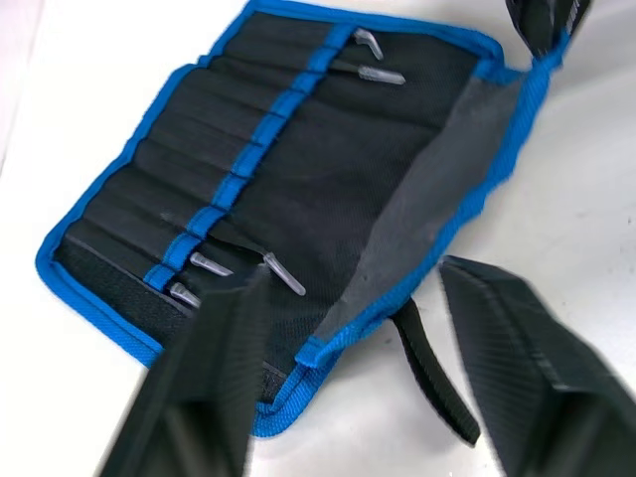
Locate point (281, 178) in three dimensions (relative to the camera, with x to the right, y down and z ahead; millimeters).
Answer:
(-19, -31, 202)

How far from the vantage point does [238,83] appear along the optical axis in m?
0.240

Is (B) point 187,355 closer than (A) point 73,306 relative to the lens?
Yes

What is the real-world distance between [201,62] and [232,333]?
24.2 centimetres

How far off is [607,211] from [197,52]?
0.265m

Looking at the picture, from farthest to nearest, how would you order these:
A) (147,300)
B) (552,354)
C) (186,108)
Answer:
(186,108)
(147,300)
(552,354)

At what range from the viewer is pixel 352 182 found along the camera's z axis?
191 millimetres

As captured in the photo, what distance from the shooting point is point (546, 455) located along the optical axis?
0.062m

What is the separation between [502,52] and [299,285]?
15.6 cm

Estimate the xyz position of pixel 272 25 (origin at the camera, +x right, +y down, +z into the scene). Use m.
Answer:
(-0.029, -0.139, 0.254)

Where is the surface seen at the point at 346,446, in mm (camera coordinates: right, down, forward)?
(11, 77, 144)

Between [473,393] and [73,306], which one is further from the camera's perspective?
[73,306]

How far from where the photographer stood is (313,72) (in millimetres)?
225

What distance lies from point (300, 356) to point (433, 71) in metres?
0.161

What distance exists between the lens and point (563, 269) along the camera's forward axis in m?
0.154

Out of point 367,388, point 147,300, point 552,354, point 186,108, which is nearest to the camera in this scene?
point 552,354

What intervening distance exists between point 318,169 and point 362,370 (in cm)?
9.9

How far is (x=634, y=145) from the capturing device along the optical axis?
6.51 inches

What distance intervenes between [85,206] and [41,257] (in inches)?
1.46

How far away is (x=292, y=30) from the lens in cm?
24.6

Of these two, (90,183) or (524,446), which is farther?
(90,183)

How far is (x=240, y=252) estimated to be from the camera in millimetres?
186

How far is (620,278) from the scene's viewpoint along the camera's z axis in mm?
148
